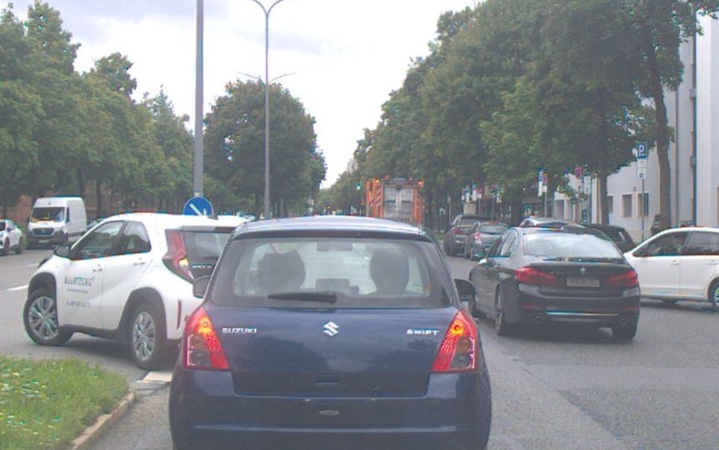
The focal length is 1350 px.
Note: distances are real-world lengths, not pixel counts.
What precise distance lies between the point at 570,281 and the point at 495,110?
42.7m

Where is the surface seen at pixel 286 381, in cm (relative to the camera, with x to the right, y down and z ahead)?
(-36, 74, 669)

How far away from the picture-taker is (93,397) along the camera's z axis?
964 cm

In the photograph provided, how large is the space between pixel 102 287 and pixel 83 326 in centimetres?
69

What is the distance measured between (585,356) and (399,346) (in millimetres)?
9303

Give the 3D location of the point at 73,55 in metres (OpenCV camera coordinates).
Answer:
(-16.71, -9.43, 78.87)

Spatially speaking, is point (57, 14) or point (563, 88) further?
point (57, 14)

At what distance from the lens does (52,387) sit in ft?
31.2

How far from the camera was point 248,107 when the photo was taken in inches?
3045

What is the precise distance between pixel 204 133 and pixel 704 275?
185 feet

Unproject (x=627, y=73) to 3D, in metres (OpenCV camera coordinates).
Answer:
(6.99, -3.75, 34.96)

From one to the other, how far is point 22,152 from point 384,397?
2341 inches

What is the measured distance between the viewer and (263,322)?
22.1 feet

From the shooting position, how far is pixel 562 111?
40.5m

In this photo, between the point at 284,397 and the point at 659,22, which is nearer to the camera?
the point at 284,397

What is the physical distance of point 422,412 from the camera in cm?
664

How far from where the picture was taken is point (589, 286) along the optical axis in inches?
660

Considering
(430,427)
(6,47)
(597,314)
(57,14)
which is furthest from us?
(57,14)

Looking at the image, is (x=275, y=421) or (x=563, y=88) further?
(x=563, y=88)

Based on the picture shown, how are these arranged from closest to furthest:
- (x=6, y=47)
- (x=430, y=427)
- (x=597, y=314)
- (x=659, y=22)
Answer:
1. (x=430, y=427)
2. (x=597, y=314)
3. (x=659, y=22)
4. (x=6, y=47)

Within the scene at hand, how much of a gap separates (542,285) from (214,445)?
420 inches

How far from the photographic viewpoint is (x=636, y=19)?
34471mm

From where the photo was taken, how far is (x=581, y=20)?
36301mm
